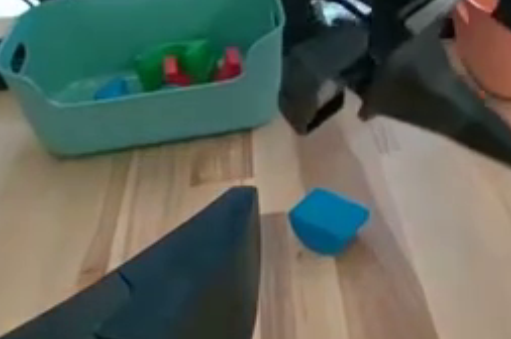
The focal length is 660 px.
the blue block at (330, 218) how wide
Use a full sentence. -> From the image, the width of the blue block at (330, 218) is estimated at 1.5 inches.
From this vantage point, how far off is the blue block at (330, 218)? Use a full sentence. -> The depth at the blue block at (330, 218) is 14.8 inches.
